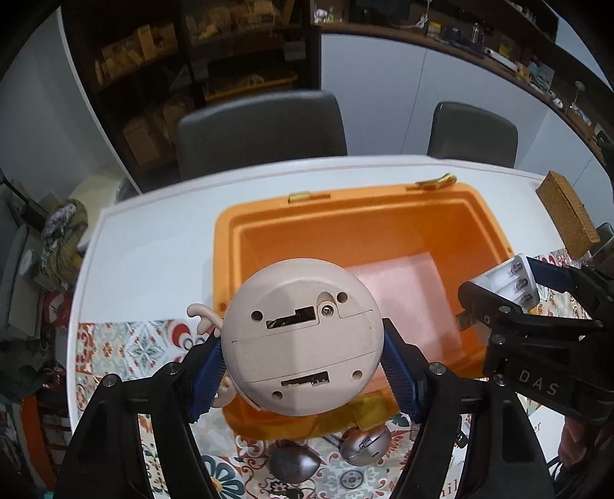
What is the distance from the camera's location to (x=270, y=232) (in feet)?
0.742

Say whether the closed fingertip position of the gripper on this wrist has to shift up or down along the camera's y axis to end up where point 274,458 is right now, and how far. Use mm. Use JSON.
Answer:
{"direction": "down", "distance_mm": 189}

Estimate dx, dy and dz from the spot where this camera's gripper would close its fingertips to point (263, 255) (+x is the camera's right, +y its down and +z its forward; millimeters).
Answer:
(-44, -41, 125)

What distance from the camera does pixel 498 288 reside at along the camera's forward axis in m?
0.128

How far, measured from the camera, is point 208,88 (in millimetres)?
723

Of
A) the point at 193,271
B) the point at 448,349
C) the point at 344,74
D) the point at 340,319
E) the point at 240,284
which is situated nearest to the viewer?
the point at 340,319

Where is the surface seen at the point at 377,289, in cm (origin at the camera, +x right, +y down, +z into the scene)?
(10.0, 3.8, 31.0)

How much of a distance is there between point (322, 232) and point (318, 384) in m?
0.176

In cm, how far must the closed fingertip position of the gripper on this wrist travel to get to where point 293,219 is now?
11.4

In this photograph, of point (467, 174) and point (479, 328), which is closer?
point (479, 328)

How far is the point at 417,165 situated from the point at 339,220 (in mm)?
358

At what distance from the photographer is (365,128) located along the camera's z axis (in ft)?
2.608

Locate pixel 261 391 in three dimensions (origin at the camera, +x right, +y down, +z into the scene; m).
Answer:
(-0.017, 0.051, 0.081)

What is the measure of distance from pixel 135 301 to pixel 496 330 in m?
0.445

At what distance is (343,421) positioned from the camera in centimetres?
12.1

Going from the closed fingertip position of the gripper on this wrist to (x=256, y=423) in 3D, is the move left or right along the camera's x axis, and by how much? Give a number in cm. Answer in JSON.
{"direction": "left", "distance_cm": 3.0}

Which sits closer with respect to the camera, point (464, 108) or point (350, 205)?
point (350, 205)

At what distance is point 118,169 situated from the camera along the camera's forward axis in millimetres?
927

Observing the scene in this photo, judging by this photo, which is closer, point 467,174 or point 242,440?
point 242,440

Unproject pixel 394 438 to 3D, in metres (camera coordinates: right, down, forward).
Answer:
(0.114, 0.225, 0.221)

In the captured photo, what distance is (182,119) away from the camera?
388 mm

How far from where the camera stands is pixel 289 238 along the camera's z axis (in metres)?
0.240

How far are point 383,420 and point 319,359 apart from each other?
8.8 cm

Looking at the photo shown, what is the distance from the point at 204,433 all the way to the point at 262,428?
0.619ft

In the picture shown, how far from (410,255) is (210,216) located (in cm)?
34.0

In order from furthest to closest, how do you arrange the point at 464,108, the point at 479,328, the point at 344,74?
1. the point at 344,74
2. the point at 464,108
3. the point at 479,328

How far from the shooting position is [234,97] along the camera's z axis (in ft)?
2.284
